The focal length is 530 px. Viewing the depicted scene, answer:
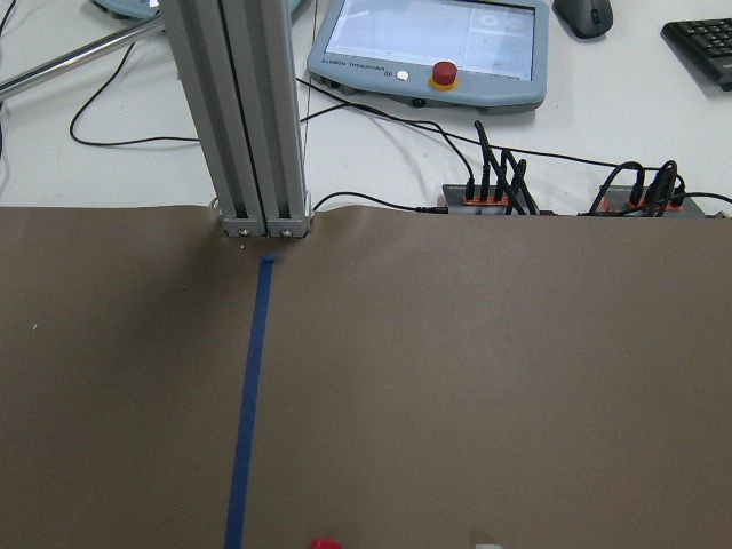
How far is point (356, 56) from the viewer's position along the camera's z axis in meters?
0.674

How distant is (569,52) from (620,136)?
17.2 centimetres

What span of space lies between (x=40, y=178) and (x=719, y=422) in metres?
0.678

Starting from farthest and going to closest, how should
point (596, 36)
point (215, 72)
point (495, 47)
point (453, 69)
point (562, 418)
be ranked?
point (596, 36), point (495, 47), point (453, 69), point (562, 418), point (215, 72)

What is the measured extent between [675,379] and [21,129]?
724 millimetres

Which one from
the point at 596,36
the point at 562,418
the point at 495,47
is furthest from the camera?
the point at 596,36

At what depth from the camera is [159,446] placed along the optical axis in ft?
1.100

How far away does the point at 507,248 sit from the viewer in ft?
1.400

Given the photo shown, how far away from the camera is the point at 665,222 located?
44.7cm

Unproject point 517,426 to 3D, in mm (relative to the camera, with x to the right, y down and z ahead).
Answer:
(100, 102, 349)

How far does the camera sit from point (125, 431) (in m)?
0.339

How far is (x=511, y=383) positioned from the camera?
365 millimetres

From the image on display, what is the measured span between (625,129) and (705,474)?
457 mm

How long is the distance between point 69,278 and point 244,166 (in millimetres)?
167

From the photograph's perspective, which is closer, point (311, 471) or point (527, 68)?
point (311, 471)

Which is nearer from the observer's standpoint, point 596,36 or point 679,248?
point 679,248

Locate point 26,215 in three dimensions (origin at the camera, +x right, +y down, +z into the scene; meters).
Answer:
(-0.277, -0.046, 0.429)

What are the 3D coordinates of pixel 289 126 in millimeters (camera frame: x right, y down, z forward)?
(-47, -91, 327)

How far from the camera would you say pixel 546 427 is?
13.75 inches

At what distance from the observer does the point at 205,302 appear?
39.1cm

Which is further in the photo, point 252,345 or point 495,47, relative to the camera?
point 495,47

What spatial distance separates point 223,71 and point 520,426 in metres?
0.287

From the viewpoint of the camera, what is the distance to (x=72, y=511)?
313mm
